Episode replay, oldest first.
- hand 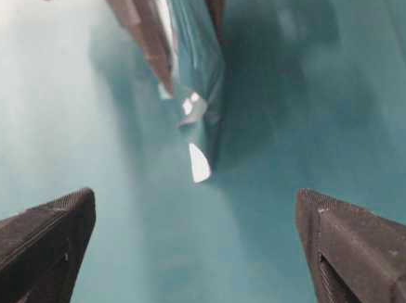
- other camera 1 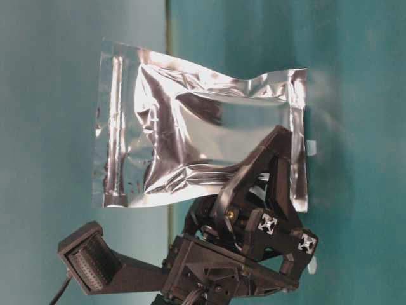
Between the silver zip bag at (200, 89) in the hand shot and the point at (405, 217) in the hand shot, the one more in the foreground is the silver zip bag at (200, 89) in the hand shot.
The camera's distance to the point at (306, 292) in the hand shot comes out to 345 millimeters.
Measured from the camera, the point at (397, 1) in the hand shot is 404 millimeters away.
